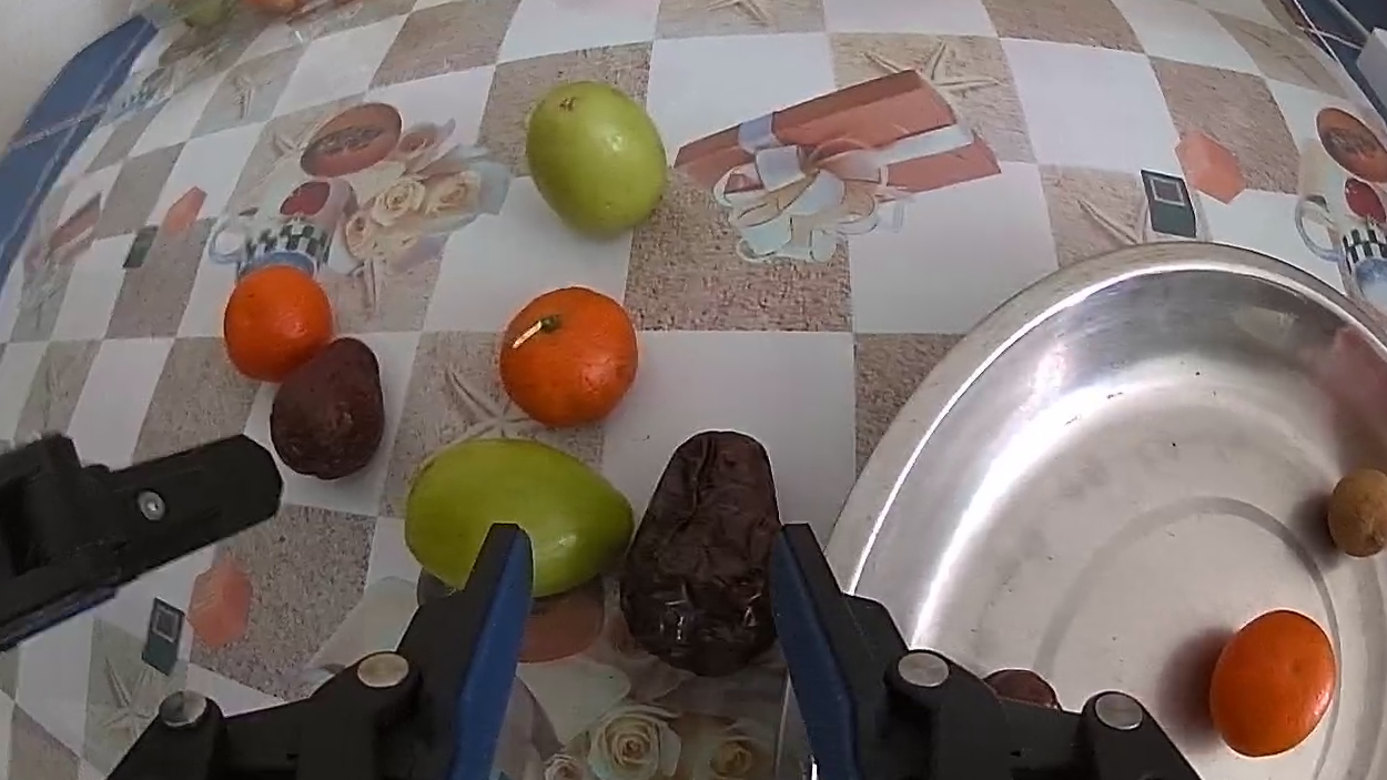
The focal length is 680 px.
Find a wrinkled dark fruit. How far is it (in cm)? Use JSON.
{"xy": [699, 554], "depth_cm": 13.4}
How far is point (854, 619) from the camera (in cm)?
8.9
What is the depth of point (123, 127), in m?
0.352
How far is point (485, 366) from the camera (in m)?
0.203
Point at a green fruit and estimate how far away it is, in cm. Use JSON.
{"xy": [594, 153], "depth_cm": 17.6}
